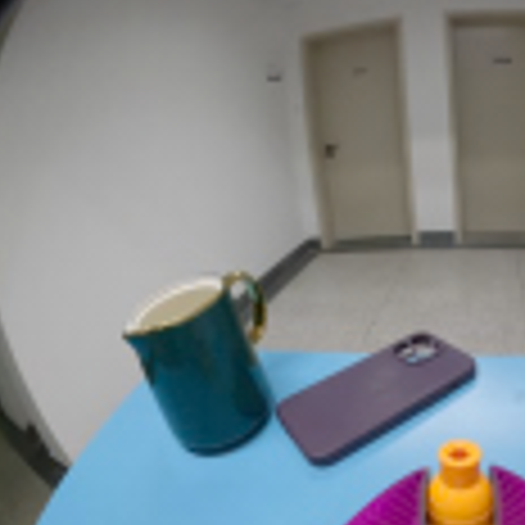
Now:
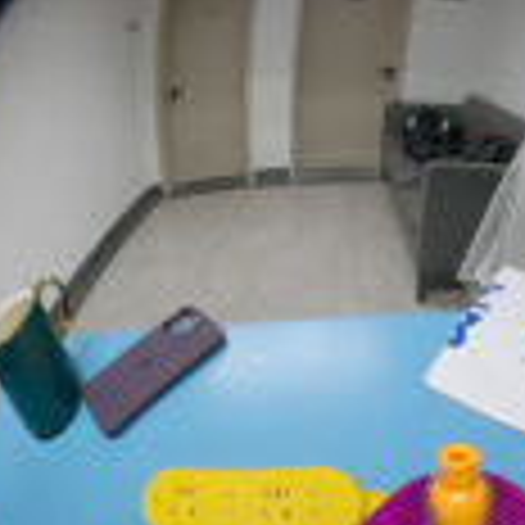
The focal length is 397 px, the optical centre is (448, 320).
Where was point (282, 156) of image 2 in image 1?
[447, 219]
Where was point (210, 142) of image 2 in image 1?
[371, 202]
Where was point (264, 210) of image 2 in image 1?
[431, 272]
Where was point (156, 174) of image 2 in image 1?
[314, 227]
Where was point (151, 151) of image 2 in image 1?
[309, 205]
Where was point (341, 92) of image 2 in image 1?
[502, 158]
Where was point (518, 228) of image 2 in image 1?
out of view
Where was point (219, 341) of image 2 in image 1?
[469, 371]
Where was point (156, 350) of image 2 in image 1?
[384, 375]
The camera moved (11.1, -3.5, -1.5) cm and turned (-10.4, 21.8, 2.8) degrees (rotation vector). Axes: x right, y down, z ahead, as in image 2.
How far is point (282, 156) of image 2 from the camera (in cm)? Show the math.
Same point in image 1: (447, 219)
Lens distortion: too large to triangulate
Estimated depth ≈ 292.7 cm
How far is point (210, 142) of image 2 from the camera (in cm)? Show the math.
Same point in image 1: (371, 202)
Lens distortion: too large to triangulate
Estimated depth ≈ 273.4 cm
